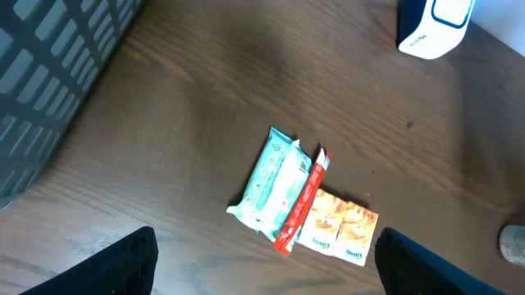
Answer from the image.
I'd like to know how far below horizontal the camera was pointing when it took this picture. 71 degrees
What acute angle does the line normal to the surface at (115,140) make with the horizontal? 90 degrees
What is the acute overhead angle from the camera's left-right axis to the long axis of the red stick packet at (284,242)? 59 degrees
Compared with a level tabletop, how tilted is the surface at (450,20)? 14 degrees
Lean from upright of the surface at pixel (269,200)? 86 degrees
